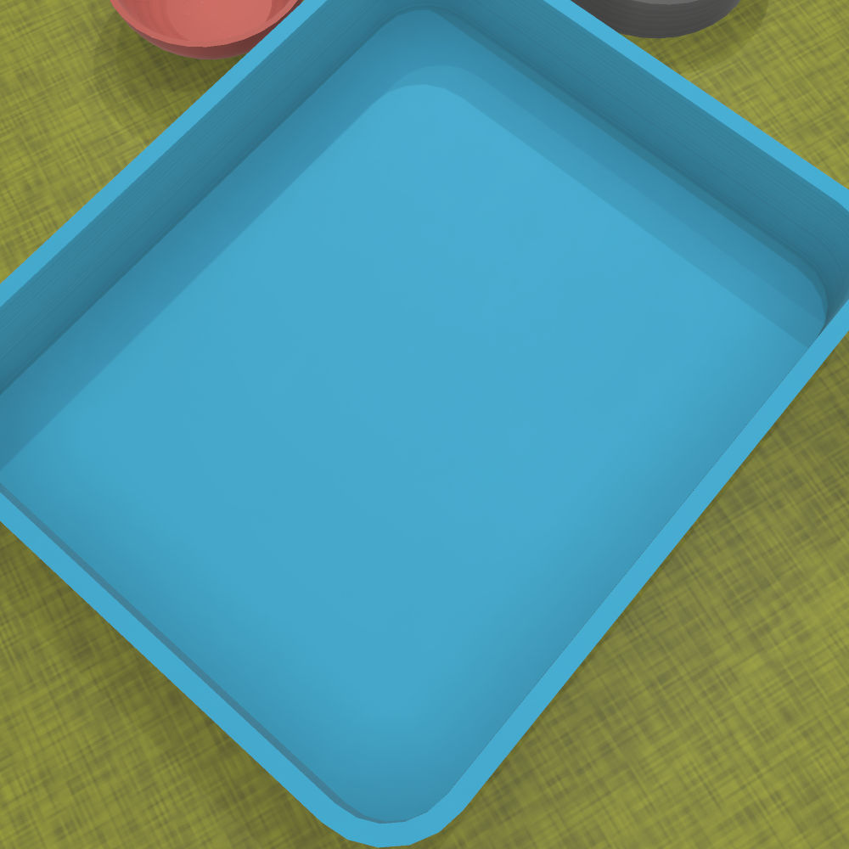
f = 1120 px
### Depth estimate for the surface at (449,70), please.
A. 1706 mm
B. 3074 mm
C. 947 mm
D. 525 mm
D

### Check: the surface at (338,339) nearer than 700 mm to camera?
A. No
B. Yes
B

### Where along the depth axis is the surface at (551,368), counting from the camera?
A. 328 mm
B. 477 mm
B

### How far is the surface at (706,290) from where the picture was taken?
A. 488 mm
B. 239 mm
A

### I need to know: is the surface at (272,829) over 700 mm from the camera?
A. Yes
B. No
B

### How far is the surface at (424,376) from me, looking through this camera?
A. 1414 mm
B. 477 mm
C. 821 mm
B

### Can you measure the surface at (449,70) to the surface at (338,339)?
A. 144 mm
B. 251 mm
C. 439 mm
D. 765 mm
A

### Estimate the distance from the camera to the surface at (756,809).
A. 739 mm
B. 423 mm
B

